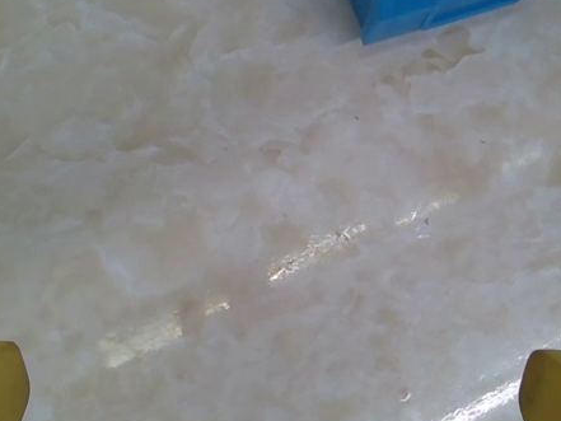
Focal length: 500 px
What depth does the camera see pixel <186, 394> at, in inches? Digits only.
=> 12.1
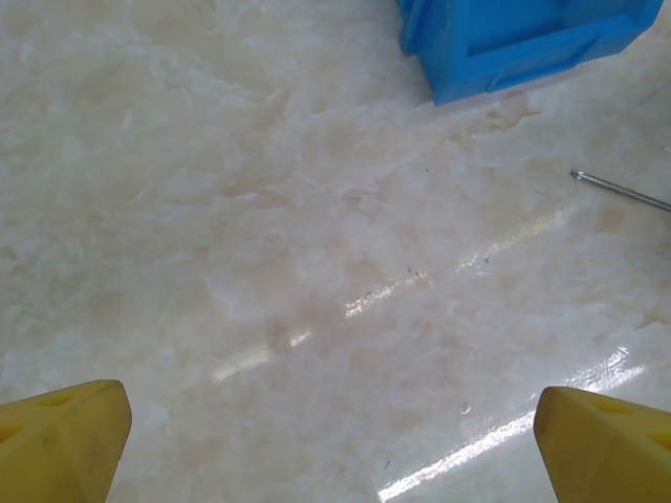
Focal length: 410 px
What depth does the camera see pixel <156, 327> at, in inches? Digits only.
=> 12.0
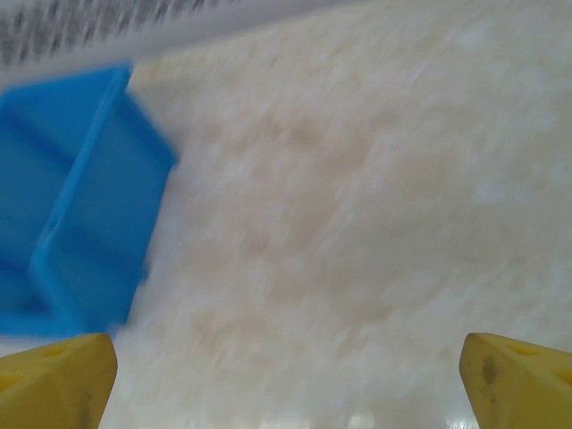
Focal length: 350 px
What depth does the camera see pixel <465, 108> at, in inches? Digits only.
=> 13.3
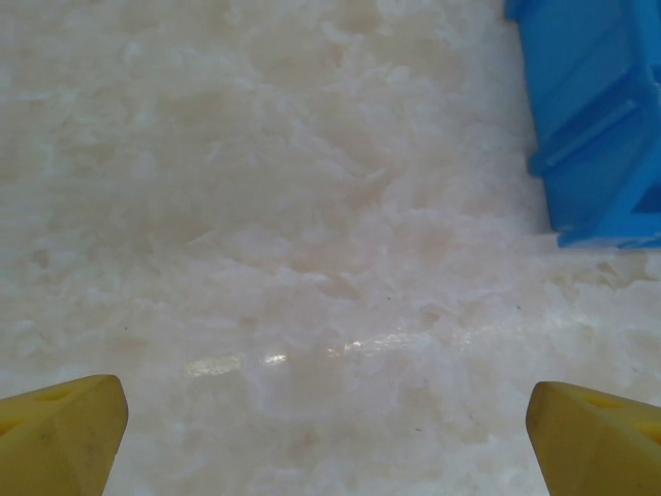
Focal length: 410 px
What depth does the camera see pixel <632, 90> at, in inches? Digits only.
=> 7.9
